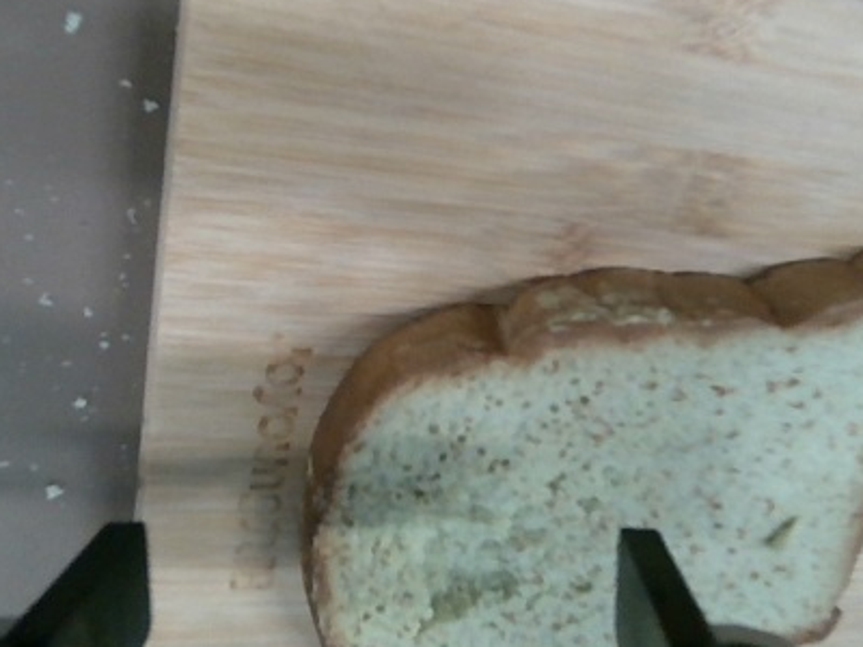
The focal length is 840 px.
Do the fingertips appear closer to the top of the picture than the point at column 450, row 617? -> Yes
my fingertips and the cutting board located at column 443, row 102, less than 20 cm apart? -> Yes
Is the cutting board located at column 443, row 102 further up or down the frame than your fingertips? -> Up
